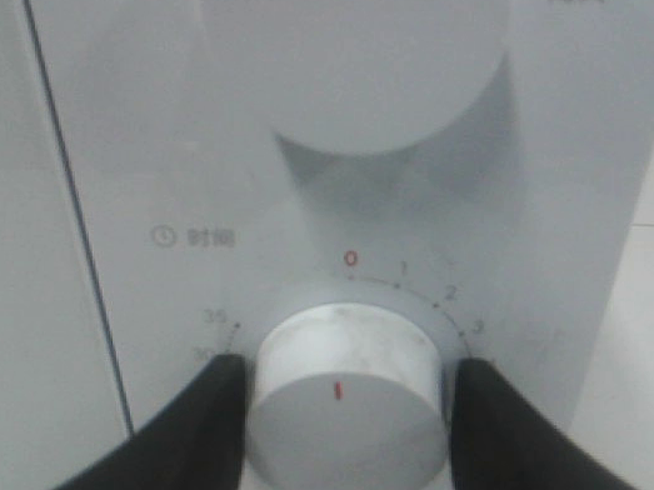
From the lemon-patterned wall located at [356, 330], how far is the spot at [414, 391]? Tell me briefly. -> This photo doesn't show any lemon-patterned wall.
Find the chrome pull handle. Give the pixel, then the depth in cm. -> I can't spot any chrome pull handle.
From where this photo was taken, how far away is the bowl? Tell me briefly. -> I can't tell, because I don't see any bowl.
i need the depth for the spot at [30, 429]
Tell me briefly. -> Approximately 13.2 cm.
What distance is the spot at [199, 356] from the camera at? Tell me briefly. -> Its depth is about 11.9 cm.
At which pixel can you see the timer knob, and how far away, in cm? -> [348, 411], 10.4 cm
